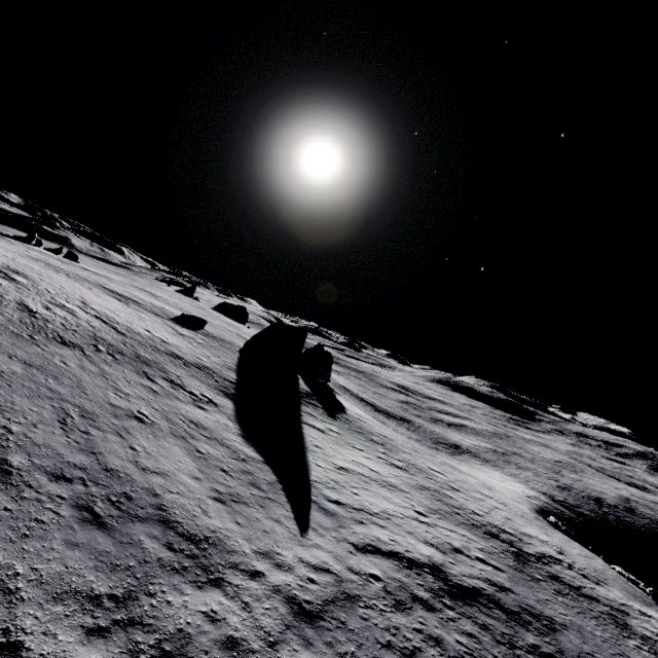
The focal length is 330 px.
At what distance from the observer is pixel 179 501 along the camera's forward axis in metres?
10.4

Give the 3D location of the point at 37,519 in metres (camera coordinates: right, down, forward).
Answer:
(-6.60, 4.32, 7.45)

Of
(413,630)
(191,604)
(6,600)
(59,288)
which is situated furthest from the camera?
(59,288)

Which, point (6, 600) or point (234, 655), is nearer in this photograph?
point (6, 600)

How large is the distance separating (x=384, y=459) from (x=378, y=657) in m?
16.6

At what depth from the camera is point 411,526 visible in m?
16.1

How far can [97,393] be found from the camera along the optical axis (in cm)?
1354

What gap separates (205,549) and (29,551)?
398 centimetres

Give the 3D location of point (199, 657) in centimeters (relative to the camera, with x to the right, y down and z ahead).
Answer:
(-259, 659, 660)

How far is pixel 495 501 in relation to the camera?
27250mm

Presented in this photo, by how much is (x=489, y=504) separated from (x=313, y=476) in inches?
664

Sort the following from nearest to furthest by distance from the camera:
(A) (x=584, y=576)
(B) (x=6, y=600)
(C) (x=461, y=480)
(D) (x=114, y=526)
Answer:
(B) (x=6, y=600)
(D) (x=114, y=526)
(A) (x=584, y=576)
(C) (x=461, y=480)

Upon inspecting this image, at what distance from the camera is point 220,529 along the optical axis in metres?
10.2

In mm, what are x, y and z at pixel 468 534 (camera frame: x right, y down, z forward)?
(7648, 11261, 18062)

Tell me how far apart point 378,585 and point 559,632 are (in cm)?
831

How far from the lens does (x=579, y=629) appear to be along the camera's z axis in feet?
45.0

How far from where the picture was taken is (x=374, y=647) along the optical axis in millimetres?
8594

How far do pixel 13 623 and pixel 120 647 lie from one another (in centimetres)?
183

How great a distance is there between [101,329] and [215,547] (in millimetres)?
16840

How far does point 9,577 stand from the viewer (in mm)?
6199

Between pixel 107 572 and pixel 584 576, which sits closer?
pixel 107 572

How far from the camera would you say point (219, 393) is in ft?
71.8
